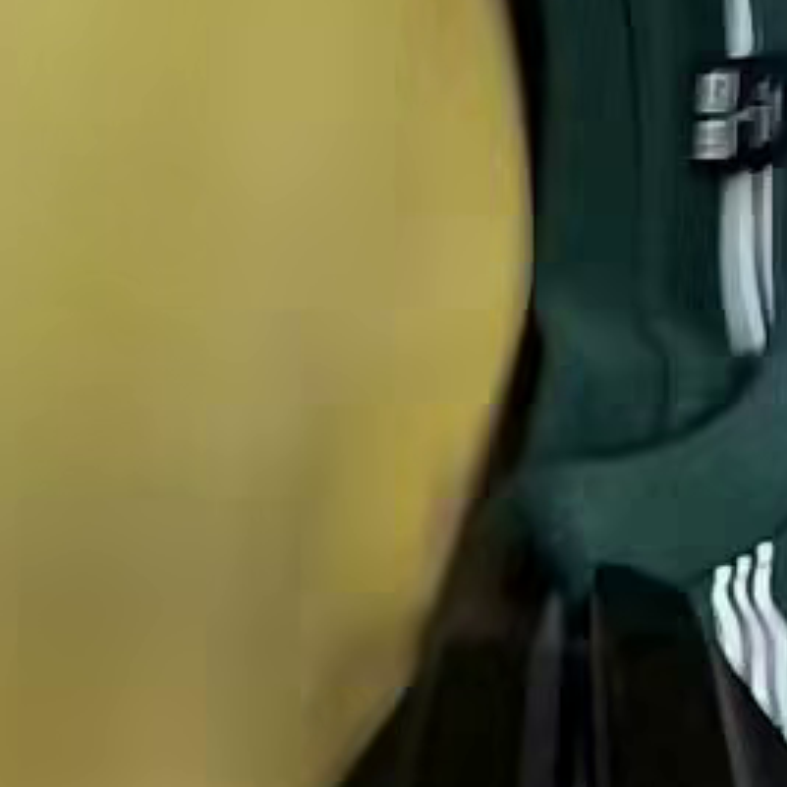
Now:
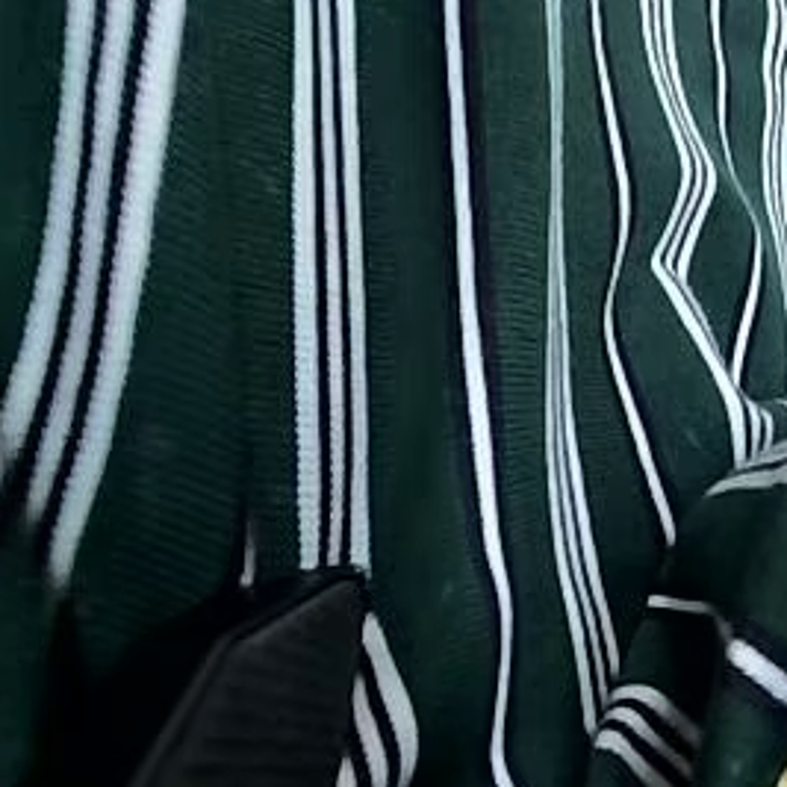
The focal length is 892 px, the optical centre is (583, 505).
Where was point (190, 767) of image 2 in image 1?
on the gripper
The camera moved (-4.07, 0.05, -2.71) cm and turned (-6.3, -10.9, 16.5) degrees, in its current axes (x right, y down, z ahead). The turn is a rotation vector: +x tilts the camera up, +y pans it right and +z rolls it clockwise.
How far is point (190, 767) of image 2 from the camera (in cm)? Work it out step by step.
Same point in image 1: it moves with the camera, so can't triangulate
Depth by eye ≈ 6.3 cm
